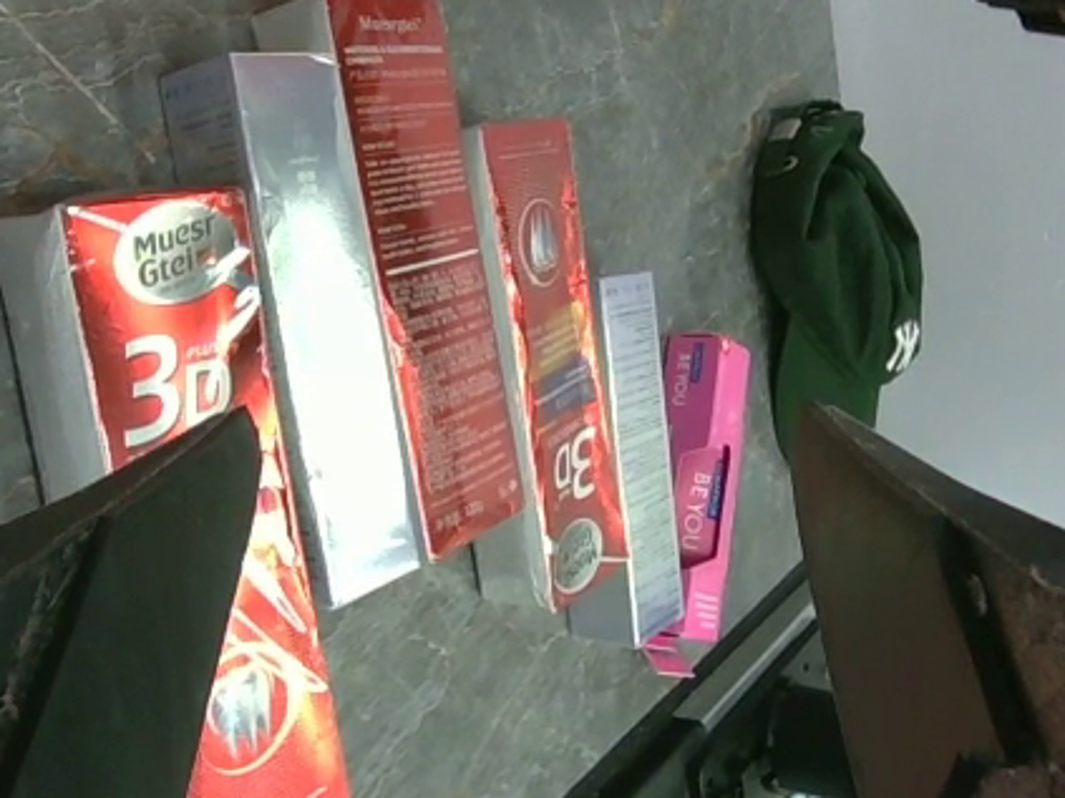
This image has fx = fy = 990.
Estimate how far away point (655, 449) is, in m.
0.462
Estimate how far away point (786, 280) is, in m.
0.623
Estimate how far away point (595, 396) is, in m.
0.421
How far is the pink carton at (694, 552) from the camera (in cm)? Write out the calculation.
Actual span ≈ 18.0 cm
Opposite edges: (686, 677), (709, 332)
Span in pixels = √((709 − 686)² + (677 − 332)²) = 346 px
Distance = focal length × actual span ÷ span in pixels = 990 × 18.0 ÷ 346 = 51.5 cm
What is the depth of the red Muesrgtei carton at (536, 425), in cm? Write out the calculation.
Actual span ≈ 19.1 cm
Opposite edges: (503, 124), (557, 607)
Span in pixels = √((557 − 503)² + (607 − 124)²) = 486 px
Distance = focal length × actual span ÷ span in pixels = 990 × 19.1 ÷ 486 = 38.9 cm
